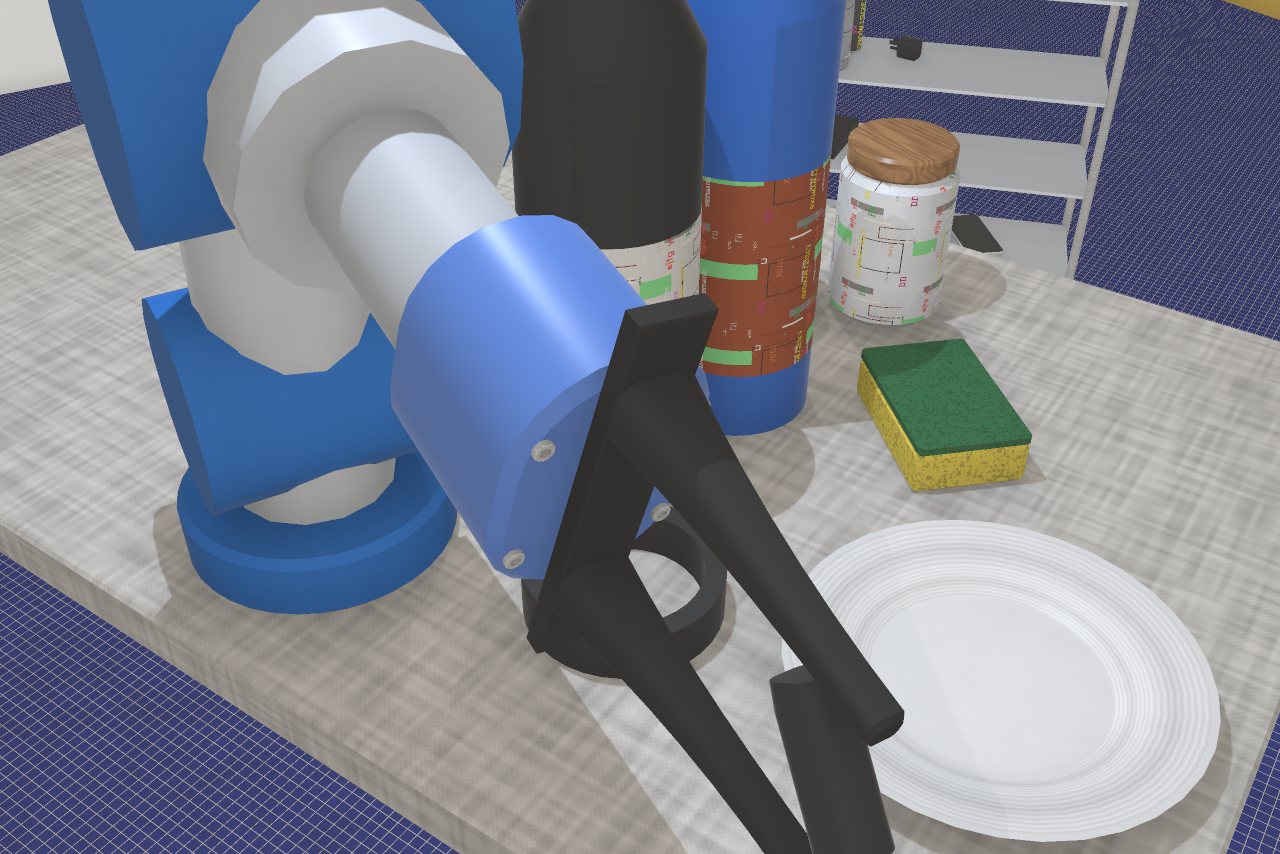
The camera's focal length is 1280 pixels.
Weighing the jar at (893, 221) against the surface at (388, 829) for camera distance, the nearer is the jar at (893, 221).
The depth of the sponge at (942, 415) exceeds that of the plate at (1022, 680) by 11.4 centimetres.
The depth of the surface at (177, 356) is 53.2 centimetres.
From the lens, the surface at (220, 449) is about 53.9 centimetres away.
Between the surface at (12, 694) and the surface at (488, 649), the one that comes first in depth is the surface at (488, 649).
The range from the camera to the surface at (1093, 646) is 58.2 centimetres.
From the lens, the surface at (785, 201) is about 63.4 centimetres away.
